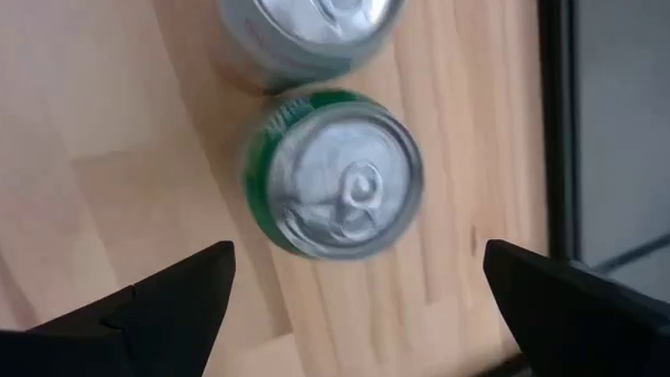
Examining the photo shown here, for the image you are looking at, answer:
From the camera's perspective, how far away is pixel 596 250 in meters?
0.34

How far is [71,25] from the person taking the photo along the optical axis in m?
0.18

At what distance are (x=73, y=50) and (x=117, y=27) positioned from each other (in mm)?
25

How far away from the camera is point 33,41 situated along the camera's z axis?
175mm

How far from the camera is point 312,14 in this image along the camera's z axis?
101 mm

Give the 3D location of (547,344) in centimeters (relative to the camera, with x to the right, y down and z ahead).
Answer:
(4.8, 3.6, 8.1)

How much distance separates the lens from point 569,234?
1.057 feet

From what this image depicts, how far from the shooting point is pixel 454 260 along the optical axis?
0.30 metres

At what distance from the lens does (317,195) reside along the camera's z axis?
0.11 meters

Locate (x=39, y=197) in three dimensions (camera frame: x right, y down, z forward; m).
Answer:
(-0.157, 0.005, 0.186)

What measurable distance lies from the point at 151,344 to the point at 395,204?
0.08 m

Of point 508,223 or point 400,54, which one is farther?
point 508,223

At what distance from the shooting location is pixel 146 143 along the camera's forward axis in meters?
0.20

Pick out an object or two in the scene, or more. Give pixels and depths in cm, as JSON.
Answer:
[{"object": "pale can", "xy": [301, 25], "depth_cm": 10.2}, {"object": "green can", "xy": [335, 190], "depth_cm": 11.0}]

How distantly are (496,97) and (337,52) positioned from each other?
0.22 meters

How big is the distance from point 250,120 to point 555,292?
18.5 cm

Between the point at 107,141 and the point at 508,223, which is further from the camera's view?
the point at 508,223

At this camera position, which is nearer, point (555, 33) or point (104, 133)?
point (104, 133)
